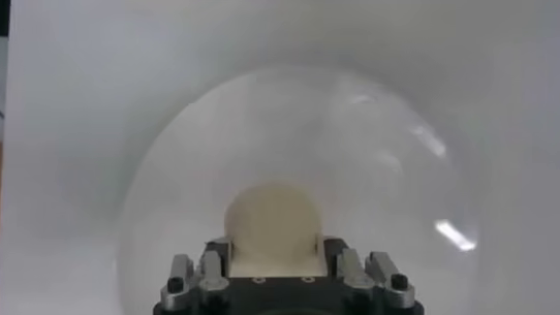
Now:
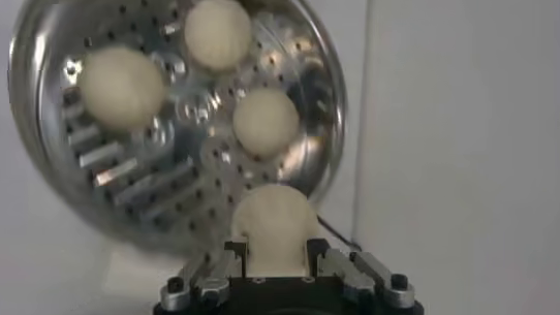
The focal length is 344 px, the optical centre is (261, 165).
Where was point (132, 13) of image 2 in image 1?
out of view
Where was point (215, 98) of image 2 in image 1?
out of view
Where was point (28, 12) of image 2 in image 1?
out of view
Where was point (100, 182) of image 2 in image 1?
out of view
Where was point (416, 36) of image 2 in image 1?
out of view
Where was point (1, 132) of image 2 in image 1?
out of view
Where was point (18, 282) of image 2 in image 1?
[157, 39]
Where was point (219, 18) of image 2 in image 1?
out of view
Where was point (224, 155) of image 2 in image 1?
out of view
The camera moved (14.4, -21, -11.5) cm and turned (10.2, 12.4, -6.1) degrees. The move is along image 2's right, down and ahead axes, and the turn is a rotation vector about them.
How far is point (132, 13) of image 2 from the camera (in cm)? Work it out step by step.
Match in image 1: out of view, so can't triangulate
Estimated depth: about 35.2 cm
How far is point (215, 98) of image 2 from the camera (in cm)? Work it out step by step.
Match in image 1: out of view, so can't triangulate
Estimated depth: about 37.4 cm
